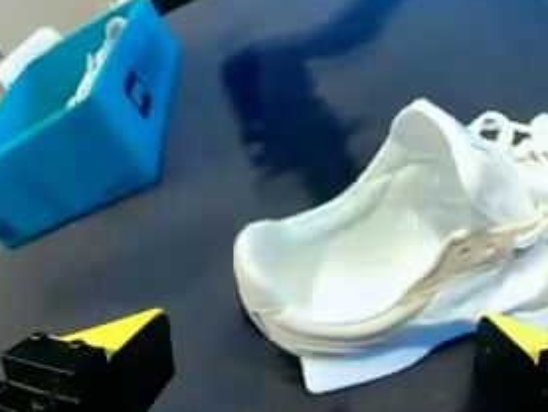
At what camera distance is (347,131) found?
41.9cm

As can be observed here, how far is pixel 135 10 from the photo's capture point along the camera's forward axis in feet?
1.910

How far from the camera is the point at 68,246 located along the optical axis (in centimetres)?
49.1

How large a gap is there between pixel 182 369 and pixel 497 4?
22.34 inches

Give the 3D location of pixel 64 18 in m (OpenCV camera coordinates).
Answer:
(-1.387, -1.141, 2.255)

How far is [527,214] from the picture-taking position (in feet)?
0.597

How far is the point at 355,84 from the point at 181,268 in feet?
0.923

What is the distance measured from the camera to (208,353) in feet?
1.051

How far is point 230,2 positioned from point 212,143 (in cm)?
48.4

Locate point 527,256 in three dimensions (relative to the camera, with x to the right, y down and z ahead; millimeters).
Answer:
(135, 31, 195)

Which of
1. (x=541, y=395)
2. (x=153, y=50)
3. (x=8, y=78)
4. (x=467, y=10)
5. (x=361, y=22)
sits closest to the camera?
(x=541, y=395)

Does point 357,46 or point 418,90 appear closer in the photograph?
point 418,90

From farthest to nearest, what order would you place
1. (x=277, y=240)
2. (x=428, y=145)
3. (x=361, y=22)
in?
(x=361, y=22) → (x=277, y=240) → (x=428, y=145)

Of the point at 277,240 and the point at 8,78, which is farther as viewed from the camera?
the point at 8,78

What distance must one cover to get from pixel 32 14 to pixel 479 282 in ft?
8.992

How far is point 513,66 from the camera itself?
0.379 metres

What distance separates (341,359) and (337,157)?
21.3 centimetres

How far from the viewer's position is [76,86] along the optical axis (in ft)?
2.465

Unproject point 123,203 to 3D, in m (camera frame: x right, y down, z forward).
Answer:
(-0.187, 0.000, 0.497)

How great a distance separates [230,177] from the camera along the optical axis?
44.6 cm

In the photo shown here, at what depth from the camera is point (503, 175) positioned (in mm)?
168

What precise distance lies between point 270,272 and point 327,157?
0.218 m

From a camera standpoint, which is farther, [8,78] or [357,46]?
[8,78]
